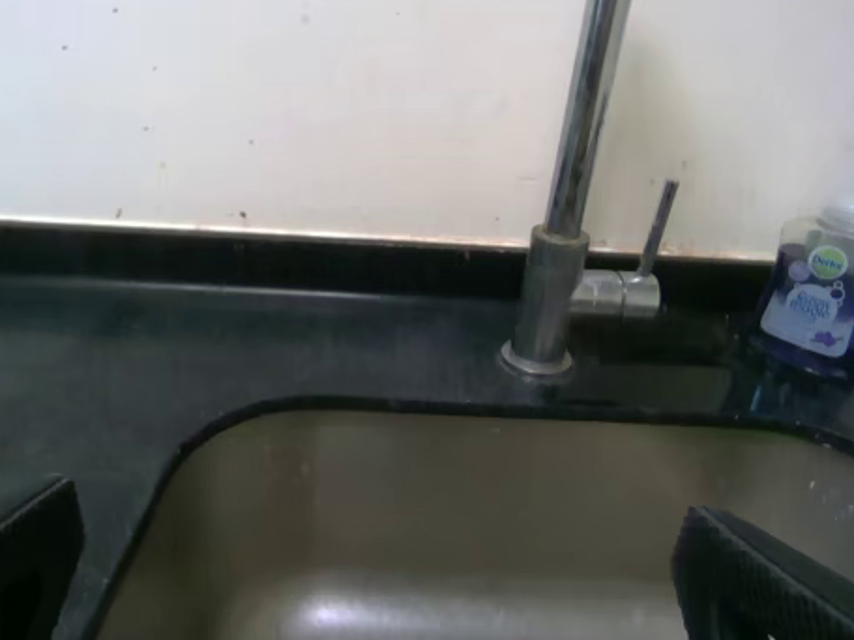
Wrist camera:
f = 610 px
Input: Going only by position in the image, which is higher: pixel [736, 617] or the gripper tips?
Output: The gripper tips.
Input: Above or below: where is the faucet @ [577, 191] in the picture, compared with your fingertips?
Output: Above.
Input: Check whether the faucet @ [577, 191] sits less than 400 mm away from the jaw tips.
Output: Yes.
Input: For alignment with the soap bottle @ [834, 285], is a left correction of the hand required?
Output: No.
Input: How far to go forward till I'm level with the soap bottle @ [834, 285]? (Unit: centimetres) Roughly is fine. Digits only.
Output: 28
